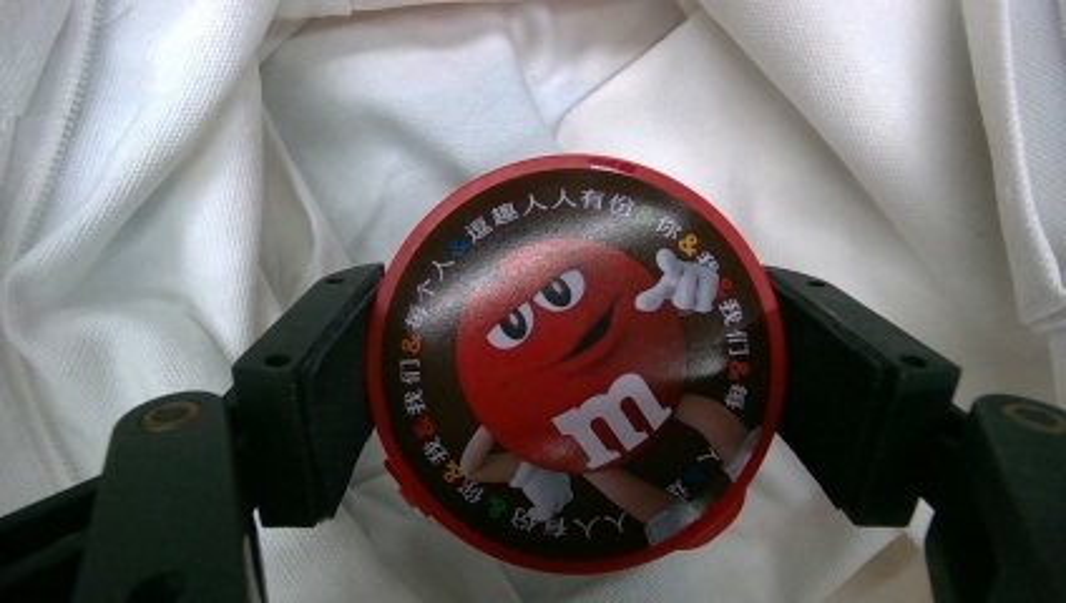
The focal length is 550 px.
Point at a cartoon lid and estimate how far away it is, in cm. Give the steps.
Location: (574, 355)
Opposite edges: (575, 157), (575, 571)
Size in the image = 571 - 157 = 414 px
True size ~ 6.4 cm
Distance from the camera = focal length * true size / size in the image = 550 * 6.4 / 414 = 8.5 cm
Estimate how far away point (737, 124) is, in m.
0.157
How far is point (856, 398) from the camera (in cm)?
7.6
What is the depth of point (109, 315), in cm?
11.1
